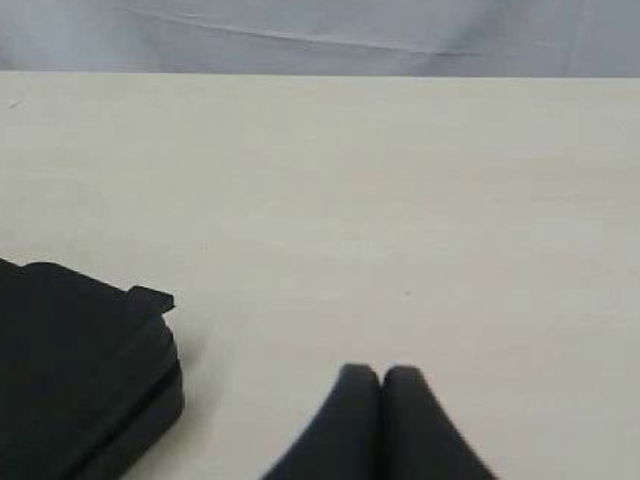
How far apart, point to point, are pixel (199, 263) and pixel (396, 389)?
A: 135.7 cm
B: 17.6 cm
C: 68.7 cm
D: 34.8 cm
D

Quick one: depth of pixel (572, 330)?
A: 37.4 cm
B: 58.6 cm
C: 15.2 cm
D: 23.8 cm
A

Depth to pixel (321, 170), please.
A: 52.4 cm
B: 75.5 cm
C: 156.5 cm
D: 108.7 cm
A

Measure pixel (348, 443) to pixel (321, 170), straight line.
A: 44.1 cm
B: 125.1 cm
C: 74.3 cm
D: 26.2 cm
A

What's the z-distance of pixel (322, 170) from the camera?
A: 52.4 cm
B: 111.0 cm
A

